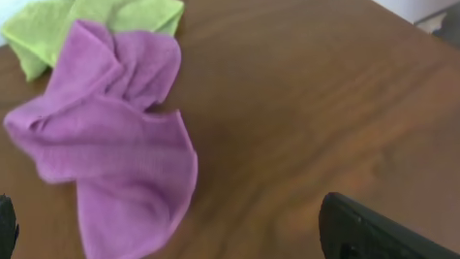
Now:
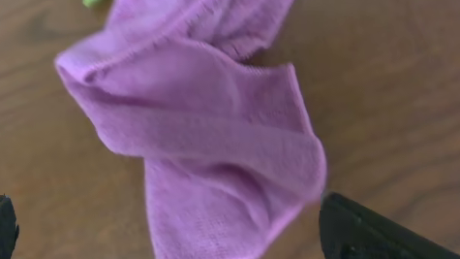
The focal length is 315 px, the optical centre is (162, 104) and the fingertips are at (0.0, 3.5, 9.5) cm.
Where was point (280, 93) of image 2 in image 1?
[172, 131]
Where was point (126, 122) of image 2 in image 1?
[62, 154]
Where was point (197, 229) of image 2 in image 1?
[118, 231]
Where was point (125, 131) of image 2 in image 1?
[61, 160]
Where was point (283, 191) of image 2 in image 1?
[176, 191]
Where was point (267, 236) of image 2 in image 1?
[168, 226]
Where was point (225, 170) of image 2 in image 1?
[136, 183]
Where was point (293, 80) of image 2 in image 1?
[180, 121]
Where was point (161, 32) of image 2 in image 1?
[86, 91]
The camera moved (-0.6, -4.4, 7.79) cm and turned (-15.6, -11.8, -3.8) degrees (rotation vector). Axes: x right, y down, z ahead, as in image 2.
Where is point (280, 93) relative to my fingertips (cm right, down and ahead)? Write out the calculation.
In image 1: (172, 131)
Lens distortion: small
Corrected for the turn = (172, 131) rotated by (15.6, 11.8, 3.8) degrees = (240, 47)
Shift in y = 47 − 93 = -46 px
Pixels from centre = 47 − 104 = -57 px
Depth = (focal length × move down − pixels from centre × move ahead) / shift = (315 × (-4.4) − (-57) × 7.79) / (-46) = (-1386 − (-444.03)) / (-46) = -941.97 / (-46) = 20.5 cm
Right of the camera = (x − centre x) × depth / focal length = (280 − 162) × 20.5 / 315 = 7.7 cm
Down from the camera = (y − centre y) × depth / focal length = (93 − 104) × 20.5 / 315 = -0.7 cm
From the fingertips = (right, down, depth) − fingertips = (7.7, -0.7, 20.5) − (0.0, 3.5, 9.5) = (7.7, -4.2, 11.0) cm
Would the fingertips close on that exact spot? no
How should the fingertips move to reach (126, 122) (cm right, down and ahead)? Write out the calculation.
In image 1: (62, 154)
Lens distortion: small
Corrected for the turn = (62, 154) rotated by (15.6, 11.8, 3.8) degrees = (130, 63)
Shift in y = 63 − 122 = -59 px
Pixels from centre = 63 − 104 = -41 px
Depth = (focal length × move down − pixels from centre × move ahead) / shift = (315 × (-4.4) − (-41) × 7.79) / (-59) = (-1386 − (-319.39)) / (-59) = -1066.61 / (-59) = 18.1 cm
Right of the camera = (x − centre x) × depth / focal length = (126 − 162) × 18.1 / 315 = -2.1 cm
Down from the camera = (y − centre y) × depth / focal length = (122 − 104) × 18.1 / 315 = 1.0 cm
From the fingertips = (right, down, depth) − fingertips = (-2.1, 1.0, 18.1) − (0.0, 3.5, 9.5) = (-2.1, -2.5, 8.6) cm
Would the fingertips close on that exact spot? no
